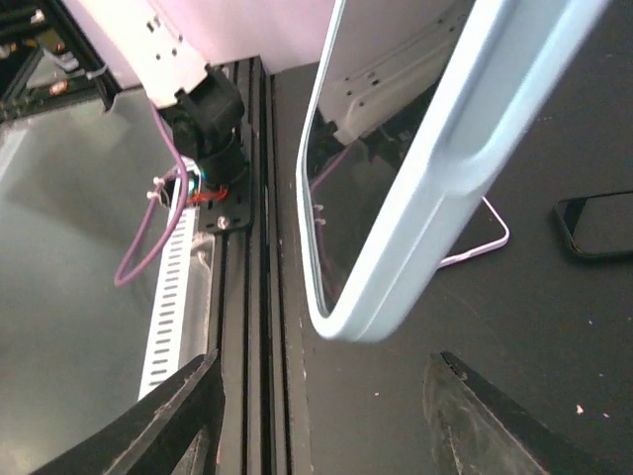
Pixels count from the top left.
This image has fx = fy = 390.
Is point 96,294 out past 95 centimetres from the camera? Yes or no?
no

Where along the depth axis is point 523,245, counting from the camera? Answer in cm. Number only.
40.1

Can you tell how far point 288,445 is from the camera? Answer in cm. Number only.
34.0

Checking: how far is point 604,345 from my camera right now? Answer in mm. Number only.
332

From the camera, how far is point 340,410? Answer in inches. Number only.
13.6

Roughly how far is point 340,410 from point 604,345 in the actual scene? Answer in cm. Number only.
23.7

